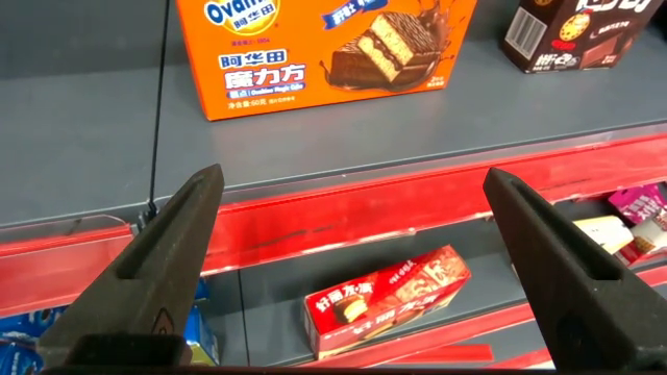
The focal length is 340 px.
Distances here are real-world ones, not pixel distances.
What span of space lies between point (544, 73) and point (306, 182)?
0.764 ft

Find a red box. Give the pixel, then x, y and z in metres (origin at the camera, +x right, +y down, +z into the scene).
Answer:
(391, 297), at (0.083, 0.155, 0.471)

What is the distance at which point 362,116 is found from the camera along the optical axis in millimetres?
240

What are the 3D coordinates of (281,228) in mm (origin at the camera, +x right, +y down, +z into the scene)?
(-29, 26, 203)

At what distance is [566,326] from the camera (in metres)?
0.08

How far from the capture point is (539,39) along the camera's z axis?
266 millimetres

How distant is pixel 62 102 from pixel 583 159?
36.8 cm

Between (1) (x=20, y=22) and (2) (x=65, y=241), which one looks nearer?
(2) (x=65, y=241)

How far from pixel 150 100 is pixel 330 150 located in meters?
0.13

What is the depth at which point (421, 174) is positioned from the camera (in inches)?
8.56

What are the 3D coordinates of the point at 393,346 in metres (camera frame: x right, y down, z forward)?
(0.099, 0.257, 0.544)

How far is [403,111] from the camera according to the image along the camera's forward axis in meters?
0.24

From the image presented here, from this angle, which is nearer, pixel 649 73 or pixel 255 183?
pixel 255 183

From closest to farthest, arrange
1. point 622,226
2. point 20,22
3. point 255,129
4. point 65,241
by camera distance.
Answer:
1. point 65,241
2. point 255,129
3. point 20,22
4. point 622,226

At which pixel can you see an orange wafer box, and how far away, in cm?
(324, 52), 21.4 cm

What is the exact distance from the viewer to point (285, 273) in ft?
1.94

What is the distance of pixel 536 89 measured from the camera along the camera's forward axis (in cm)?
27.2

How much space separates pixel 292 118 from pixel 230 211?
8.1cm

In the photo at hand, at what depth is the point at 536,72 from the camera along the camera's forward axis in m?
0.28
